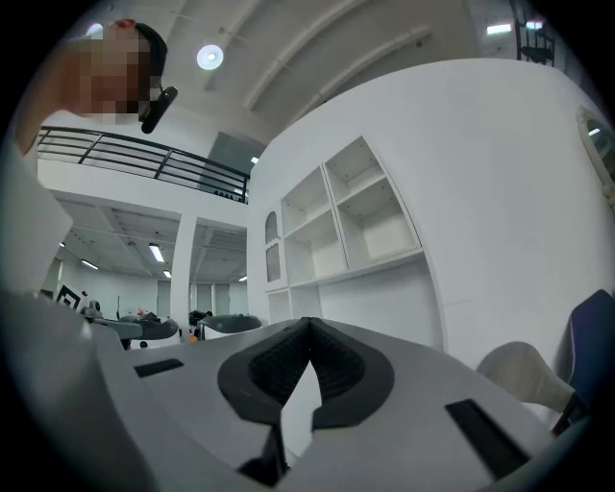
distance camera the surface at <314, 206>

about 1131 mm

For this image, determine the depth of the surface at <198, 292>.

about 5445 mm

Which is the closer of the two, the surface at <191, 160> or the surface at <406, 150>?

the surface at <406, 150>

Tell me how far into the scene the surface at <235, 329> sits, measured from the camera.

about 1042 mm

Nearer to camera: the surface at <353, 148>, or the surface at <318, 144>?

the surface at <353, 148>

